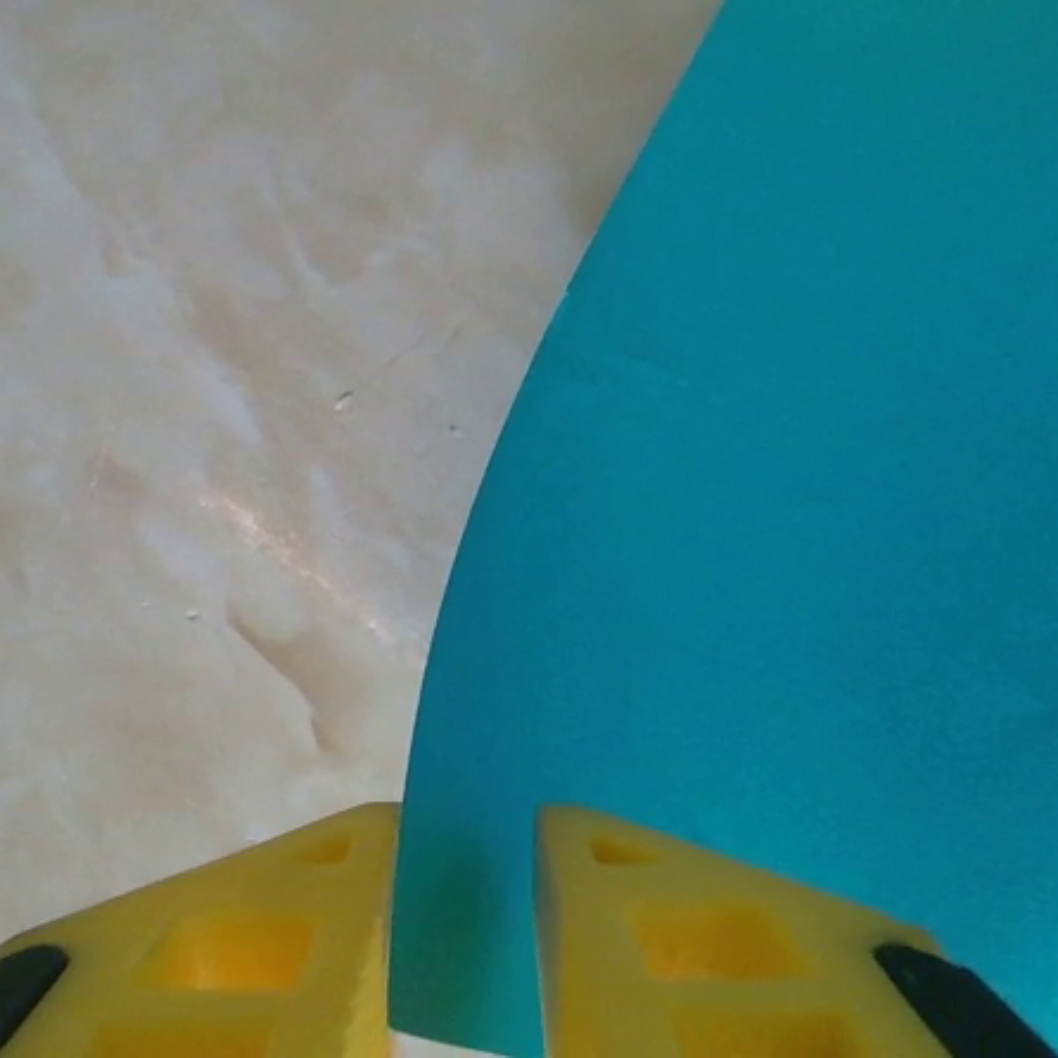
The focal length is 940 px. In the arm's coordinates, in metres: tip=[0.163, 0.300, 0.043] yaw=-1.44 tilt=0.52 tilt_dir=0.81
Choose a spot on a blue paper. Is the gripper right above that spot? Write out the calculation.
Blue paper: pixel (838, 594)
Going straight down, the gripper lands at: (515, 800)
Error right in the picture ≈ 0.035 m
Error up in the picture ≈ 0.025 m
Picture right, in the arm's axes = (cos(yaw), sin(yaw)) = (cos(-1.44), sin(-1.44)) = (0.130, -0.991)
Picture up, in the arm's axes = (-sin(yaw), cos(yaw)) = (0.991, 0.130)
Move = error right × picture right + error up × picture up = 0.035 × (0.130, -0.991) + 0.025 × (0.991, 0.130) = (0.029, -0.031) m
New position = tip + move = (0.163, 0.300) + (0.029, -0.031) = (0.192, 0.269) m
Distance to move = √(0.029² + (-0.031)²) = 0.042 m
Lined up (within 0.02 m)? 0.042 ≥ 0.02, so no
